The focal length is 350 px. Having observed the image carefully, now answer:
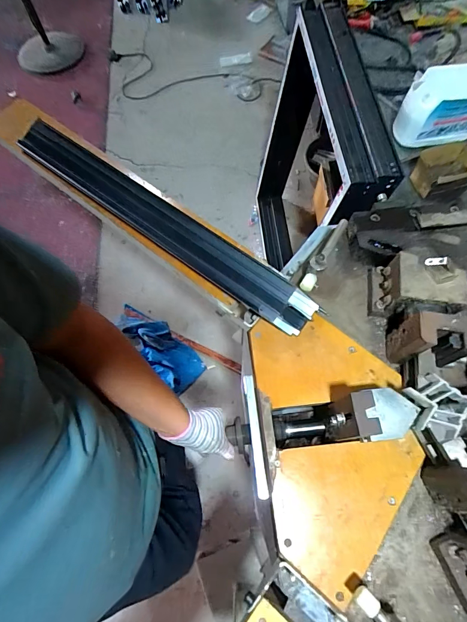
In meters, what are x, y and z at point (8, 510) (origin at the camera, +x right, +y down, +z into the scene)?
(-0.151, 0.134, 0.235)

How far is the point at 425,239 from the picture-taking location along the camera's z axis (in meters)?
0.648

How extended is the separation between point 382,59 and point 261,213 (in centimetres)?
97.2

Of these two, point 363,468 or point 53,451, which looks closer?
point 53,451

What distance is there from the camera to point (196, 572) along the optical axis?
123.4cm

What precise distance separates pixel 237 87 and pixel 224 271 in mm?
2381

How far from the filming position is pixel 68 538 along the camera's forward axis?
284 millimetres

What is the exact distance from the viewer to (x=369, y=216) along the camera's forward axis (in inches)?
26.45

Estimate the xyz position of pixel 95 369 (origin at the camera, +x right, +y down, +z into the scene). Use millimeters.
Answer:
(-187, 80, 475)

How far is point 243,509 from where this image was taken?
52.91 inches

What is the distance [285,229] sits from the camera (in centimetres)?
206.4

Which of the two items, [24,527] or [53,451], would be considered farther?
[53,451]

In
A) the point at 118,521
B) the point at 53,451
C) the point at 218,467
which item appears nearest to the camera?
the point at 53,451

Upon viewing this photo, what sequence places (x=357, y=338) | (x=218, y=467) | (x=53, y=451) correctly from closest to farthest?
(x=53, y=451), (x=357, y=338), (x=218, y=467)

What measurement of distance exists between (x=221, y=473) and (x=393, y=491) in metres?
1.014

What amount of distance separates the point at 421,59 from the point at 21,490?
4.847 ft

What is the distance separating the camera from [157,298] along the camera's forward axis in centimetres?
175.2

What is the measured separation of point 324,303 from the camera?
64.1 cm

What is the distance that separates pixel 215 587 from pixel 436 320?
1.204 m

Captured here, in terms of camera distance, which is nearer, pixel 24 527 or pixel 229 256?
pixel 24 527

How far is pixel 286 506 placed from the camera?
51.9cm

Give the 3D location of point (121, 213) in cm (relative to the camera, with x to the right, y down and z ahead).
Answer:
(-22.3, -19.3, 69.5)

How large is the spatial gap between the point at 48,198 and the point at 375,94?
5.918 ft
